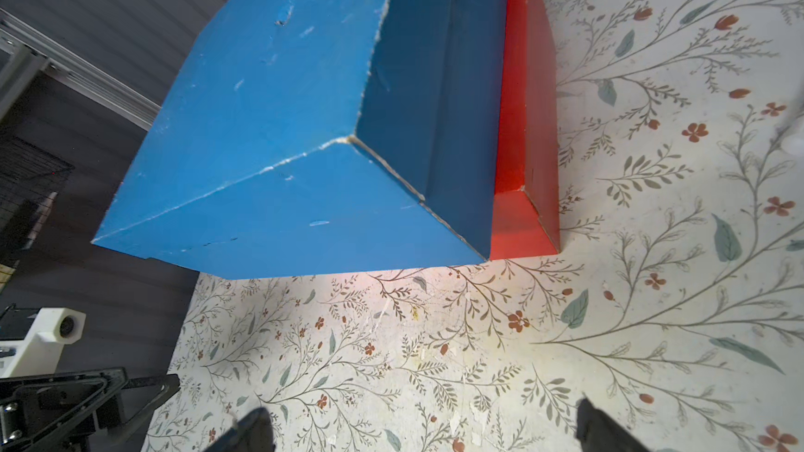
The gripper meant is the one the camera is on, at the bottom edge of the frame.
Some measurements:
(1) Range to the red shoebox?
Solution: 199 millimeters
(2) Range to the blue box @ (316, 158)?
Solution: 114 millimeters
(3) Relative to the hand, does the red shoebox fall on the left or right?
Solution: right
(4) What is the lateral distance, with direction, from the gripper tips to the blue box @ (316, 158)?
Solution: 43 millimeters left
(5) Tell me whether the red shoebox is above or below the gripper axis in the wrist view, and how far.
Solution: 31 millimeters up
